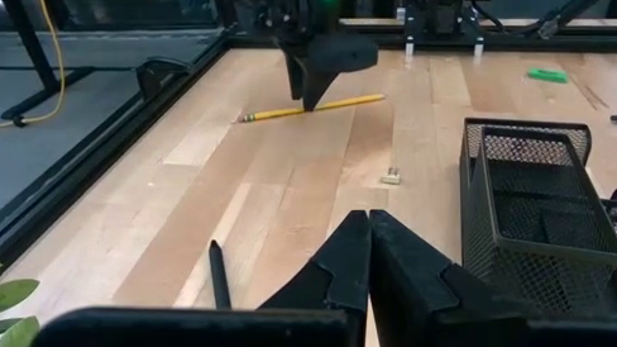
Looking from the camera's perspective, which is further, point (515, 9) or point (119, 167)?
point (515, 9)

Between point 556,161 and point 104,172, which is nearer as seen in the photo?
point 556,161

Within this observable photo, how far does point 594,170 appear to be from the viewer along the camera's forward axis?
0.376 metres

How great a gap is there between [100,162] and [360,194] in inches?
10.67

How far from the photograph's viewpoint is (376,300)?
0.089m

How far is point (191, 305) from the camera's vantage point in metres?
0.294

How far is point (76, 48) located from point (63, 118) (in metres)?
1.341

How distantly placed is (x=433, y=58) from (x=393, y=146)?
0.266 metres

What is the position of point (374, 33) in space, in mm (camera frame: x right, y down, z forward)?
(116, -243, 695)

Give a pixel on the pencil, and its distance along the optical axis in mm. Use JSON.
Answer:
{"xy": [300, 110], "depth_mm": 514}

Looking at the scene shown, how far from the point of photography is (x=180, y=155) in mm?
455

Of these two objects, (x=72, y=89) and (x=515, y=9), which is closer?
(x=515, y=9)

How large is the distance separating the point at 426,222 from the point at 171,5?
3.652 m

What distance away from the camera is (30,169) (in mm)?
2148

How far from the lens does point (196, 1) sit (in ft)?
11.161

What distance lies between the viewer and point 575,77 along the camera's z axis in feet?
1.785

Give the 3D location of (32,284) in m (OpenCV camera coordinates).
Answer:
(-0.120, 0.048, 0.186)

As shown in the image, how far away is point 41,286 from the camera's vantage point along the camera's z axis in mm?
318
